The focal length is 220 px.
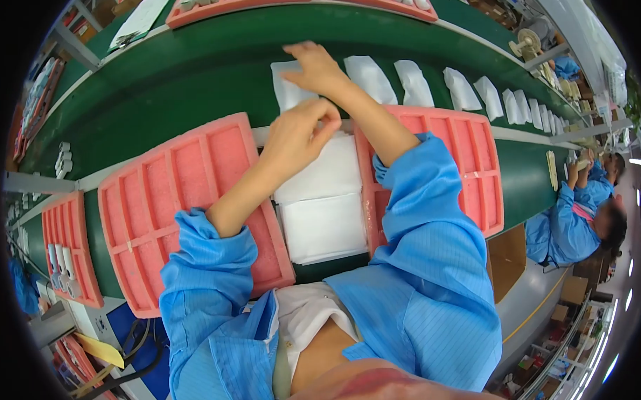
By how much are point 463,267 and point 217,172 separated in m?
0.412

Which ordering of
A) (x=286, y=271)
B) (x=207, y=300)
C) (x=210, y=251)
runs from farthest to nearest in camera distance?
(x=286, y=271)
(x=210, y=251)
(x=207, y=300)

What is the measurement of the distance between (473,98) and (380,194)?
43.5cm

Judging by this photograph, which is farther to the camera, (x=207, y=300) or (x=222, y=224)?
(x=222, y=224)

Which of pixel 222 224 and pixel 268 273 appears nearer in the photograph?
pixel 222 224

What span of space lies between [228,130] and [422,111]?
0.411 meters

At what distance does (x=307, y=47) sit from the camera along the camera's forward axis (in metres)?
0.300

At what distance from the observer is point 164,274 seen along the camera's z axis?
0.802ft

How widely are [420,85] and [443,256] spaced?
1.342ft

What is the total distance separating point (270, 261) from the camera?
0.372 meters

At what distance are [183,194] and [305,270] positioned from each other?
0.279 meters

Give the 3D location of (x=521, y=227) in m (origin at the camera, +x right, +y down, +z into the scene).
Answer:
(1.099, 0.156, 0.775)

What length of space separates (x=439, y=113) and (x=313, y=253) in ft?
1.400

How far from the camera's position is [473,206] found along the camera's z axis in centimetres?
44.0

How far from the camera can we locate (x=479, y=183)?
0.447 m

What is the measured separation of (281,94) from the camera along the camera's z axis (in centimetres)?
38.2

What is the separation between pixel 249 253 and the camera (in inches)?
12.89

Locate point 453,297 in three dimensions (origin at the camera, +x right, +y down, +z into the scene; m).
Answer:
(0.138, 0.103, 0.177)

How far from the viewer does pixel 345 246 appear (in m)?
0.400

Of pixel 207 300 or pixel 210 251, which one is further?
pixel 210 251

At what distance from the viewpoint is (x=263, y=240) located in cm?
37.3

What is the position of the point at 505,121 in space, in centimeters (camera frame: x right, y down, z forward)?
(67.2, -28.9, 52.1)

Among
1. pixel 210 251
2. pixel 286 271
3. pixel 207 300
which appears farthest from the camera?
pixel 286 271
